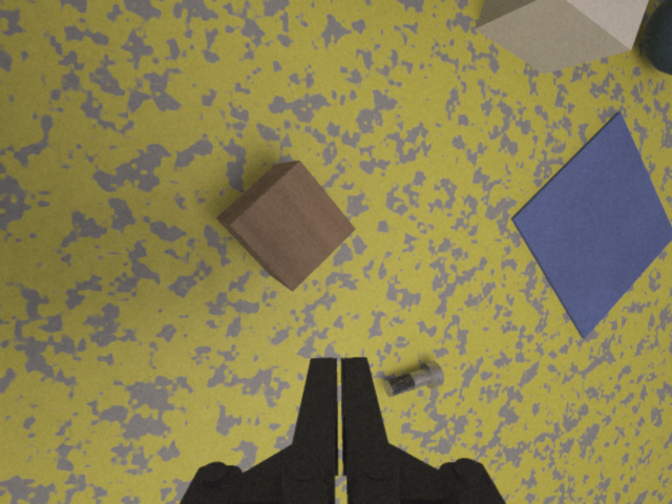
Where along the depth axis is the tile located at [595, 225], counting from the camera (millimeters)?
258 mm
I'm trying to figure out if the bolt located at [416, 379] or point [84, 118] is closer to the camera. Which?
Point [84, 118]
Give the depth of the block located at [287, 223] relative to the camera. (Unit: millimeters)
161 mm
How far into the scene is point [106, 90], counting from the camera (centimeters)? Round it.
16 cm
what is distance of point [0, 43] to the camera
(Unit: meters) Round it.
0.15 m
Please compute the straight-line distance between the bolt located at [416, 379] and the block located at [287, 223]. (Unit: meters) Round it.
0.10 m
